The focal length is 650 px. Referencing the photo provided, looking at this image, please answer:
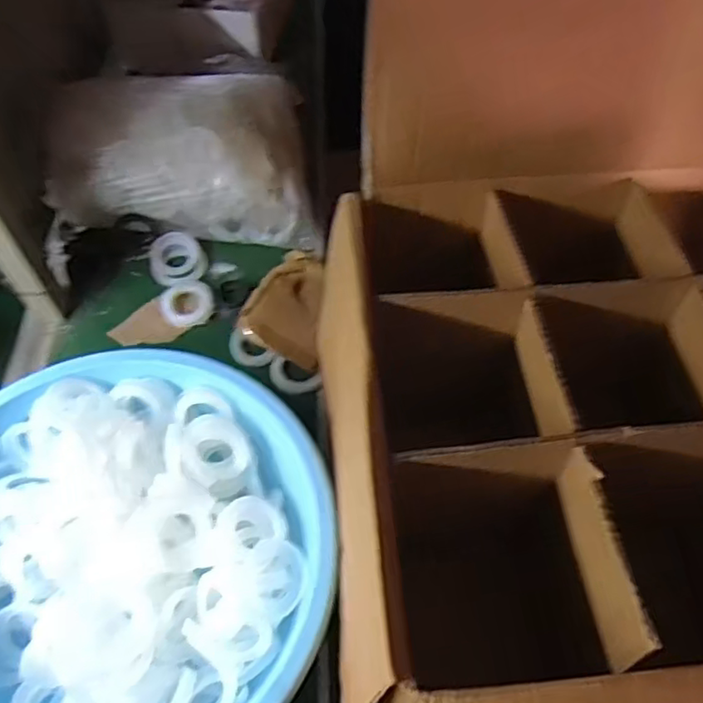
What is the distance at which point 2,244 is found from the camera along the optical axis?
695mm

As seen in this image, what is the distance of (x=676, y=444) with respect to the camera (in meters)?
0.43

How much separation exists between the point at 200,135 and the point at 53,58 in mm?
249

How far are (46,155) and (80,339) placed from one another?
0.25 meters

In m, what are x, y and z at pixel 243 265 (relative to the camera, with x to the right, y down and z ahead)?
(-0.151, -0.120, 0.907)

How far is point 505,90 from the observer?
520 millimetres

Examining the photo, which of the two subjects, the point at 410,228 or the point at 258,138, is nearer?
the point at 410,228

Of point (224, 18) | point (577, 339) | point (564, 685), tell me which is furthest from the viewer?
point (224, 18)

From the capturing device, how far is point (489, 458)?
425 millimetres

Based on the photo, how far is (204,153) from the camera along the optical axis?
0.81 metres

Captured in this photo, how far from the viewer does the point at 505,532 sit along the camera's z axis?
470mm

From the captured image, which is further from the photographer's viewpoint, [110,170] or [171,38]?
[171,38]

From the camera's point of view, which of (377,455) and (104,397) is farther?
(104,397)

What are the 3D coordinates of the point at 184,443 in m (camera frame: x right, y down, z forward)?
(-0.149, 0.082, 0.580)

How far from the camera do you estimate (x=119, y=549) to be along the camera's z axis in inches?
22.20

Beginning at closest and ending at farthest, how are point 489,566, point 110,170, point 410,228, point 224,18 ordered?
point 489,566 < point 410,228 < point 110,170 < point 224,18

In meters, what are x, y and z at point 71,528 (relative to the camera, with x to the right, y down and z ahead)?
(-0.252, 0.160, 0.586)

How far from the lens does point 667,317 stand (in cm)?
51.7

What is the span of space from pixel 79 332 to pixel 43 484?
260 millimetres

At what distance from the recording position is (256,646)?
54.0 cm

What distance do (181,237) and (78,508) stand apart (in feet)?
1.33

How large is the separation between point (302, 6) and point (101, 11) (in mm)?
372

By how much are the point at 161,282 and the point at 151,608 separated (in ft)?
1.46
